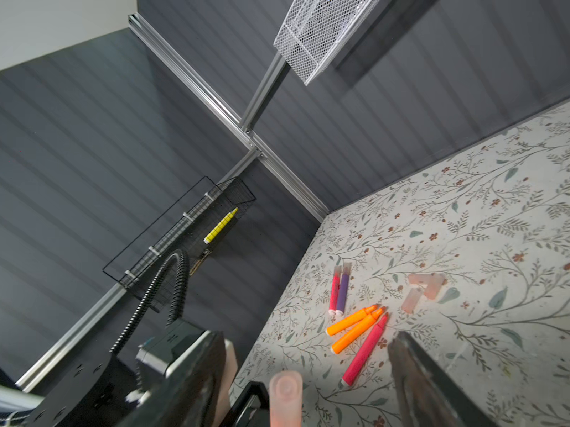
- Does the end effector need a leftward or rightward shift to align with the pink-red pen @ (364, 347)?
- The side of the gripper that the pink-red pen @ (364, 347) is on is the right.
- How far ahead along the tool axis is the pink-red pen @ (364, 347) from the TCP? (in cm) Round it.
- The axial distance from the jaws to the pink-red pen @ (364, 347) is 18cm.
